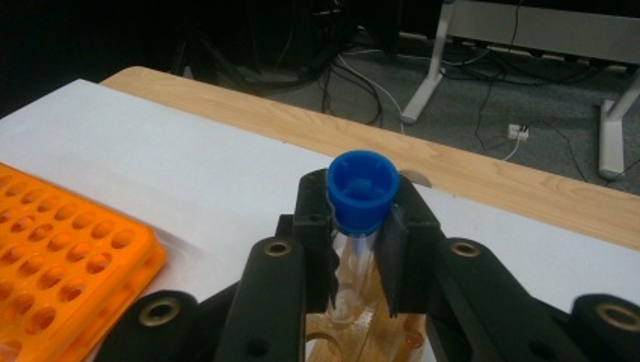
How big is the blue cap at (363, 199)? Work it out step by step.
True size ≈ 2.2 cm
Endpoints: (363, 151), (363, 233)
Apparent size = 233 - 151 = 82 px
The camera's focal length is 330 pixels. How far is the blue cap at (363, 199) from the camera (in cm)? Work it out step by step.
Distance = focal length × true size / apparent size = 330 × 2.2 / 82 = 8.9 cm
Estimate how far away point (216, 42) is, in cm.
151.0
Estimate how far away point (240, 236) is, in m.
0.306
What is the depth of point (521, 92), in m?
1.551
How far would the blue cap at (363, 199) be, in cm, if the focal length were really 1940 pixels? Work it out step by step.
Distance = focal length × true size / apparent size = 1940 × 2.2 / 82 = 52.0 cm
